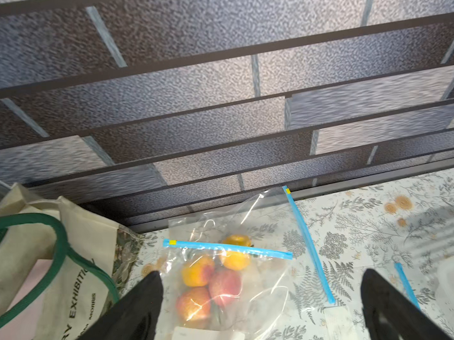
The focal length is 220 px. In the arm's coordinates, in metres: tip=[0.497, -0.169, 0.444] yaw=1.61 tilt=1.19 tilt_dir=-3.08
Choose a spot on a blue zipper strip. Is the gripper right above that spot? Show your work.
Blue zipper strip: pixel (312, 250)
Where the gripper would land: (273, 339)
Gap right in the image: about 0.096 m
Gap up in the image: about 0.147 m
Image right, in the arm's axes = (cos(yaw), sin(yaw)) = (cos(1.61), sin(1.61)) = (-0.039, 0.999)
Image up, in the arm's axes = (-sin(yaw), cos(yaw)) = (-0.999, -0.039)
Move = gap right * image right + gap up * image up = 0.096 * (-0.039, 0.999) + 0.147 * (-0.999, -0.039) = (-0.151, 0.090) m
Target = tip + move = (0.497, -0.169) + (-0.151, 0.090) = (0.346, -0.079) m
Length of the move = sqrt((-0.151)^2 + 0.090^2) = 0.176 m
Lined up (within 0.02 m)? 0.176 >= 0.02, so no
